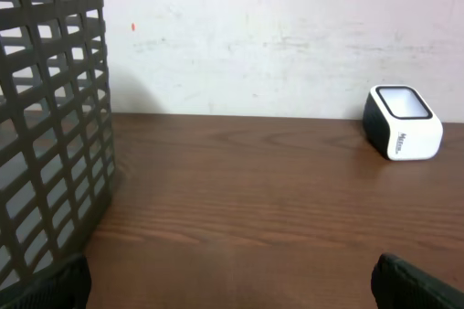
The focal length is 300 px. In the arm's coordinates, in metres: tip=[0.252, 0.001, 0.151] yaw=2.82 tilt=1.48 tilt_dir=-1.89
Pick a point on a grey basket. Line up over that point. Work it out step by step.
Grey basket: pixel (26, 156)
Where the gripper would land: below the picture
Gap right in the picture ≈ -0.130 m
Gap up in the picture ≈ 0.100 m
Picture right, in the arm's axes = (cos(yaw), sin(yaw)) = (cos(2.82), sin(2.82)) = (-0.949, 0.316)
Picture up, in the arm's axes = (-sin(yaw), cos(yaw)) = (-0.316, -0.949)
Move = gap right * picture right + gap up * picture up = -0.130 * (-0.949, 0.316) + 0.100 * (-0.316, -0.949) = (0.092, -0.136) m
Target = tip + move = (0.252, 0.001) + (0.092, -0.136) = (0.344, -0.135) m
Length of the move = sqrt(0.092^2 + (-0.136)^2) = 0.164 m
Already lined up (within 0.02 m)? 0.164 >= 0.02, so no
